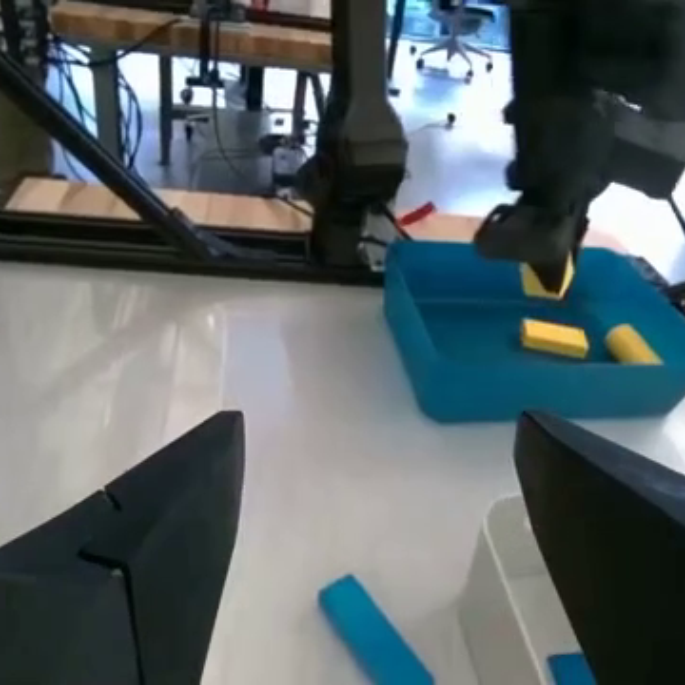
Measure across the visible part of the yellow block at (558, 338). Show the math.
Actual size ≈ 6.2 cm
Edge pixels: (522, 332), (587, 344)
Size in pixels = √((587 - 522)² + (344 - 332)²) = 66 px
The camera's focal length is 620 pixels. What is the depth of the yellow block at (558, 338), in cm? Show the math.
Depth = focal length × actual size / size in pixels = 620 × 6.2 / 66 = 58.2 cm
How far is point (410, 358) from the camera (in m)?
0.516
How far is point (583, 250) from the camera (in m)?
0.627
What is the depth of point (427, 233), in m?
0.735
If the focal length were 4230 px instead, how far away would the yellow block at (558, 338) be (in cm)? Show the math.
Depth = focal length × actual size / size in pixels = 4230 × 6.2 / 66 = 397.4 cm
